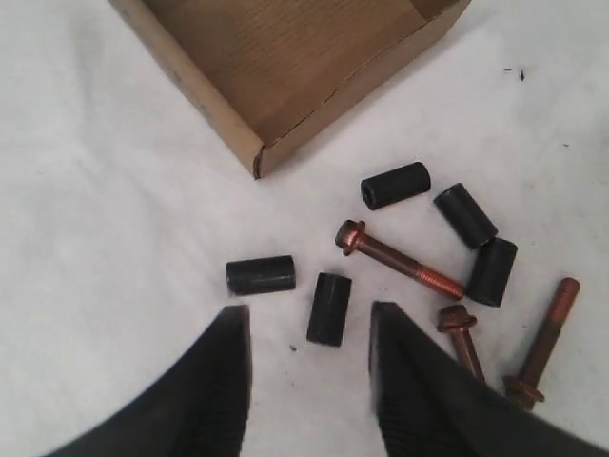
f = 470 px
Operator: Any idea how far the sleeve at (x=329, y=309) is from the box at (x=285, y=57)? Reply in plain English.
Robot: The Euclidean distance from the sleeve to the box measures 14.0 cm.
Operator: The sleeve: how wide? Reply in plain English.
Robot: In reality, the sleeve is 1.7 cm wide.
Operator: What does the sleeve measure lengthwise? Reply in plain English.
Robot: Taking its longest dimension, the sleeve measures about 3.5 cm.
